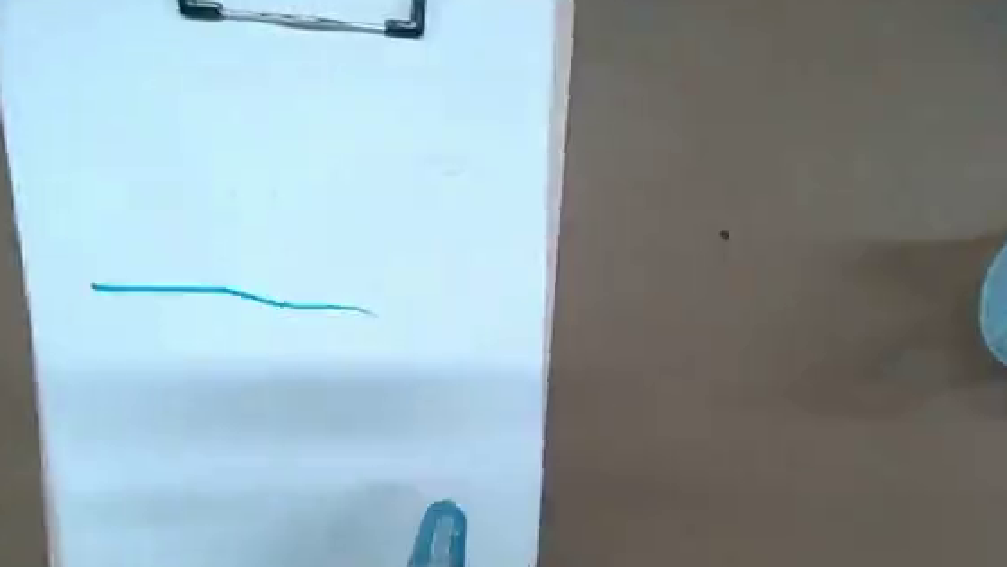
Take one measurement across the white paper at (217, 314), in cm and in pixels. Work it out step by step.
Real span: about 22.0 cm
Endpoints: (29, 314), (551, 314)
Span in pixels = 551 - 29 = 522 px
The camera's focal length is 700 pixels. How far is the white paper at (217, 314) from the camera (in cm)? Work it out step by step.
Depth = focal length * real span / span in pixels = 700 * 22.0 / 522 = 29.5 cm
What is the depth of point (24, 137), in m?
0.266
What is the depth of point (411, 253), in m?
0.302
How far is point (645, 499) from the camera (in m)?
0.353
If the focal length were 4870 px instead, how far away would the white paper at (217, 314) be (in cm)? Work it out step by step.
Depth = focal length * real span / span in pixels = 4870 * 22.0 / 522 = 205.2 cm
